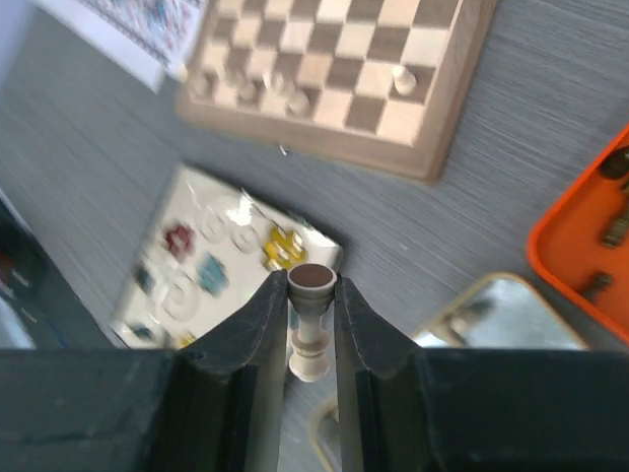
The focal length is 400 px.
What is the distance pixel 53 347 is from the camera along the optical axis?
0.514 m

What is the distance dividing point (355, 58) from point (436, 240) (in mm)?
166

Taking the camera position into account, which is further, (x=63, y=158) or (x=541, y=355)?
(x=63, y=158)

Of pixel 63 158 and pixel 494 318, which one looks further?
pixel 63 158

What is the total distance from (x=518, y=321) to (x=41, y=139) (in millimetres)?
661

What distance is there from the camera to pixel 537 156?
0.284 meters

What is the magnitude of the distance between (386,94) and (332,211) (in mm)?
107

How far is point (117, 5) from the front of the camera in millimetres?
533

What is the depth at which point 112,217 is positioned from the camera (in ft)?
1.616

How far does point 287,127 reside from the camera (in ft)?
1.171

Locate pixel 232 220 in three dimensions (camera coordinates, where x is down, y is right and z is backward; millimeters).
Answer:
(-15, -80, -389)

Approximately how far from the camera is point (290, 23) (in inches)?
14.46

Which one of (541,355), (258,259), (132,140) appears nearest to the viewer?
(541,355)

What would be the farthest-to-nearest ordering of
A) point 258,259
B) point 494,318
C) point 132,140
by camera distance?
point 132,140 → point 258,259 → point 494,318

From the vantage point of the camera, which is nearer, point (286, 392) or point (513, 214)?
point (513, 214)

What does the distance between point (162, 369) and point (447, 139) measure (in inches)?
12.03

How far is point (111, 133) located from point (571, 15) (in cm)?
50.5

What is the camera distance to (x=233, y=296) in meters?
0.381

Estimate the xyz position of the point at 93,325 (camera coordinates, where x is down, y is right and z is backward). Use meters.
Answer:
(0.109, -0.269, -0.484)

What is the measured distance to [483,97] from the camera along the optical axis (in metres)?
0.306

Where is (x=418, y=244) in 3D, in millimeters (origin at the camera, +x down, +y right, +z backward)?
(6, 83, -317)

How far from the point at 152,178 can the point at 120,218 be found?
2.73 inches

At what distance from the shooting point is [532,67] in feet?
0.958
